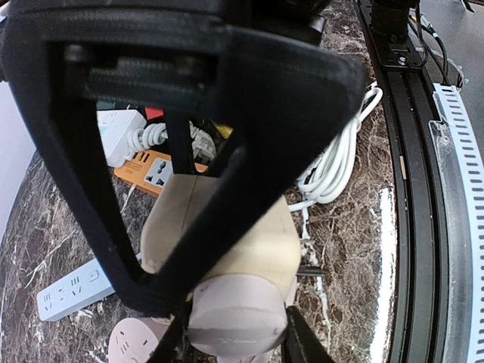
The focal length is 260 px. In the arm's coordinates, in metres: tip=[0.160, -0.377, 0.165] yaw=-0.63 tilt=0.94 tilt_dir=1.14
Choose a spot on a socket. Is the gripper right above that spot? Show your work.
Socket: pixel (86, 285)
Where the gripper would land: (241, 319)
Gap right in the picture ≈ -0.227 m
Gap up in the picture ≈ 0.020 m
Picture right, in the arm's axes = (cos(yaw), sin(yaw)) = (cos(-0.63), sin(-0.63)) = (0.808, -0.589)
Picture up, in the arm's axes = (-sin(yaw), cos(yaw)) = (0.589, 0.808)
Move = gap right · picture right + gap up · picture up = -0.227 · (0.808, -0.589) + 0.020 · (0.589, 0.808) = (-0.172, 0.150) m
New position = tip + move = (0.160, -0.377) + (-0.172, 0.150) = (-0.012, -0.227) m
Length of the move = √((-0.172)² + 0.150²) = 0.228 m
Lined up (within 0.02 m)? 0.228 ≥ 0.02, so no
